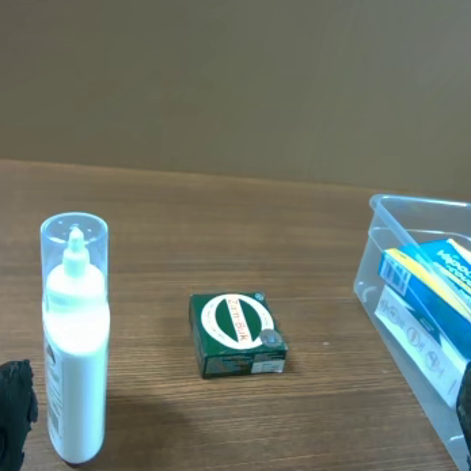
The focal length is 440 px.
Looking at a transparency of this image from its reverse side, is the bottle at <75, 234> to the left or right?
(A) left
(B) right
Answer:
(B)
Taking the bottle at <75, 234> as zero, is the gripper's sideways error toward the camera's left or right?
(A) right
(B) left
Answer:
(A)
